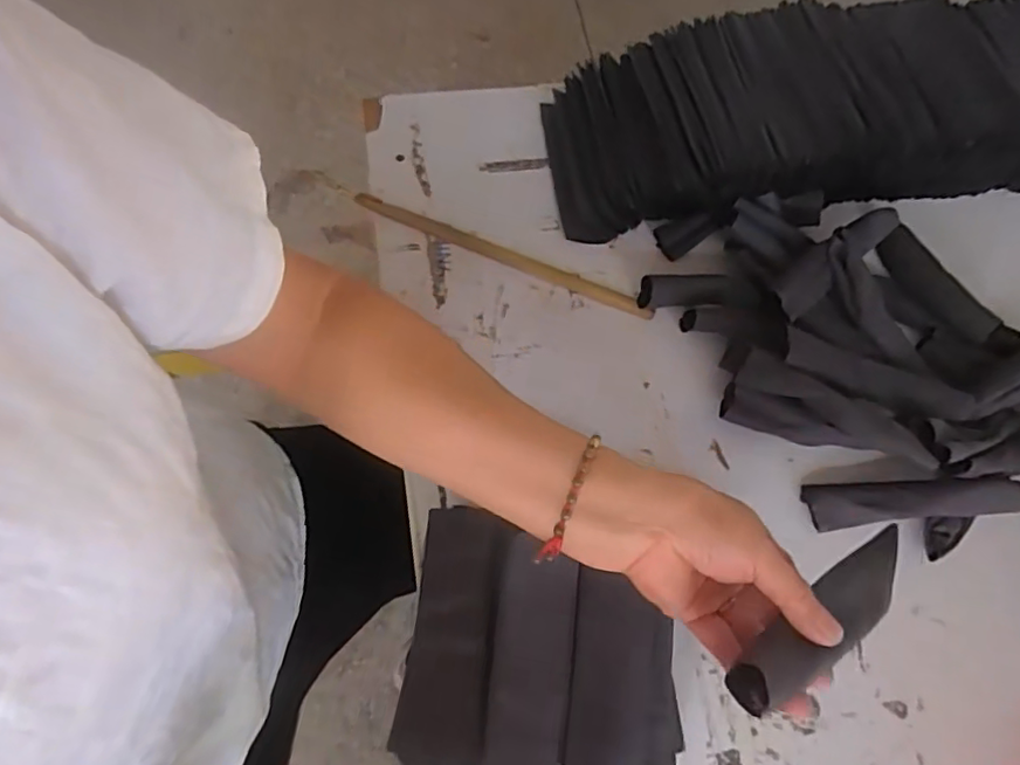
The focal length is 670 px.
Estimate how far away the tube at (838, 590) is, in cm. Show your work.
Edges: (730, 695), (898, 542)
Real span ~ 12.2 cm
Span in the image = sqrt((898 - 730)**2 + (695 - 542)**2) = 227 px
Depth = focal length * real span / span in the image = 670 * 12.2 / 227 = 36.0 cm
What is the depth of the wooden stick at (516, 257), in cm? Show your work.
Edges: (355, 197), (654, 314)
Real span ~ 27.4 cm
Span in the image = sqrt((654 - 355)**2 + (314 - 197)**2) = 321 px
Depth = focal length * real span / span in the image = 670 * 27.4 / 321 = 57.2 cm
